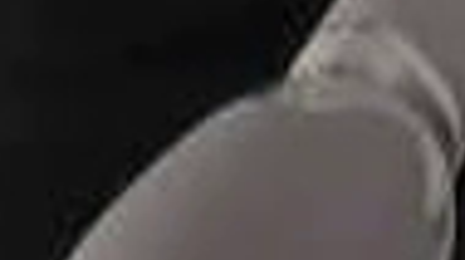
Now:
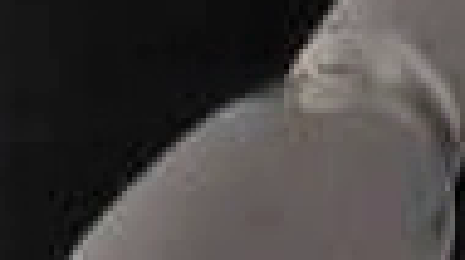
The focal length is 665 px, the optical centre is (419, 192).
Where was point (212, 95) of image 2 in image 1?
[211, 96]
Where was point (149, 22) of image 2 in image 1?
[143, 24]
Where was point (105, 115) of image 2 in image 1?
[99, 115]
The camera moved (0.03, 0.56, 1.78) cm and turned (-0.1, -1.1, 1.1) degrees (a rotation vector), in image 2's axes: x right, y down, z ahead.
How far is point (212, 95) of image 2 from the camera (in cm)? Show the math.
Same point in image 1: (211, 96)
Lens distortion: too large to triangulate
Depth ≈ 82.4 cm
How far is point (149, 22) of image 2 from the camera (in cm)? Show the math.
Same point in image 1: (143, 24)
Lens distortion: too large to triangulate
Depth ≈ 91.3 cm
